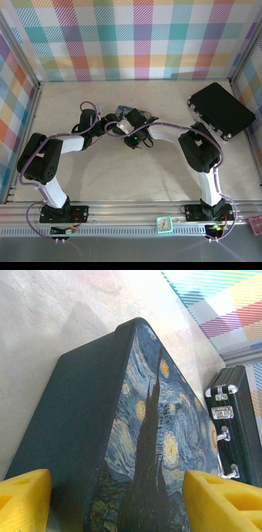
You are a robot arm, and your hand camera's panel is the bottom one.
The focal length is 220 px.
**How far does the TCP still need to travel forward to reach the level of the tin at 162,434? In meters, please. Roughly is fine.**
0.04m

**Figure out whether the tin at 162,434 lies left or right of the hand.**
right

